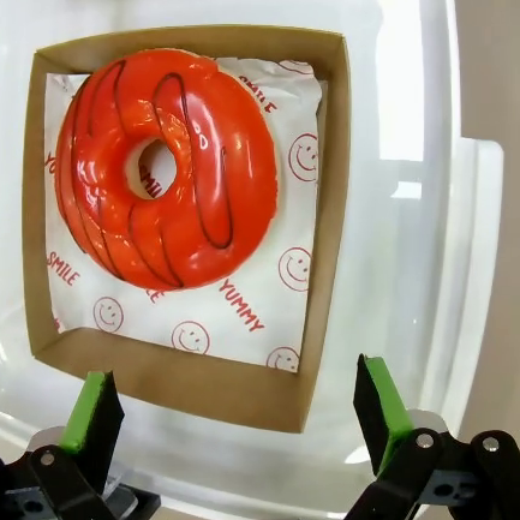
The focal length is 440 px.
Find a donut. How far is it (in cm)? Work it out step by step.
Pixel: (185, 238)
Edges: (165, 49), (165, 290)
Apparent size = 290 − 49 = 241 px
Physical size ≈ 8.8 cm
Depth = focal length × physical size ÷ apparent size = 440 × 8.8 ÷ 241 = 16.1 cm
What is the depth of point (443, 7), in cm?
12.5
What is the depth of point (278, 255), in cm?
17.3
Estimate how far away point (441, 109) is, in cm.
13.8
